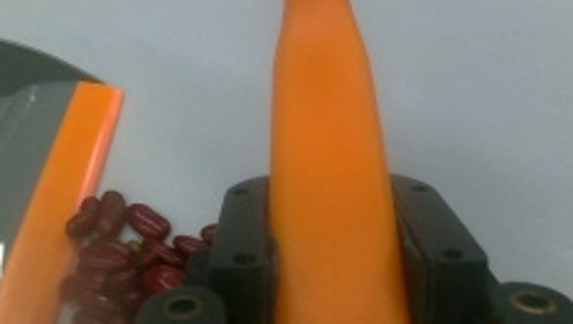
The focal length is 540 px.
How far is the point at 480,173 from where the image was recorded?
0.585 feet

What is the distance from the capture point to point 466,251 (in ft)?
0.256

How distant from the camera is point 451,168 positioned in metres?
0.180

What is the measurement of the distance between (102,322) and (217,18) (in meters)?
0.142

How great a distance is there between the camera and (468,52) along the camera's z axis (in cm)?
21.7

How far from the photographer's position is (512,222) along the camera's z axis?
0.546 ft

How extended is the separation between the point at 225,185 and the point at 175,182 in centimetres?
1.7

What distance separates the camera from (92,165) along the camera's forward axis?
17.9 cm

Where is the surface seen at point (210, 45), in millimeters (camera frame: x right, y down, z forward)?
(-31, -48, 221)

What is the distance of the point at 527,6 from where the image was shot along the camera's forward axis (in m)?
0.235

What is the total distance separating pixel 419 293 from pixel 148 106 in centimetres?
14.5

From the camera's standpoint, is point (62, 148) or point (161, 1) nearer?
point (62, 148)

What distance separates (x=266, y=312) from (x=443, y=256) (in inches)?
1.09

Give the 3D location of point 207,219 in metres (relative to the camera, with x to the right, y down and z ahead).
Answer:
(-0.025, 0.018, 0.168)

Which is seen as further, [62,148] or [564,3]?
[564,3]

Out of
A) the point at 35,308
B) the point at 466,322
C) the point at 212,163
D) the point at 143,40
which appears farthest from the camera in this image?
the point at 143,40

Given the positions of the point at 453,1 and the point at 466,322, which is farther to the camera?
the point at 453,1

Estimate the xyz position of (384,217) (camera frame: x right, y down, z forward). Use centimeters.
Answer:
(1.7, 1.0, 9.3)

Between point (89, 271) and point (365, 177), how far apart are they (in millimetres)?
94

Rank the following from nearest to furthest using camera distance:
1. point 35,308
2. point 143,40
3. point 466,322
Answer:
point 466,322 < point 35,308 < point 143,40

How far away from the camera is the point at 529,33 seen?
8.83 inches

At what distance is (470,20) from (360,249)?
172 mm

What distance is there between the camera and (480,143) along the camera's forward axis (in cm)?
18.7
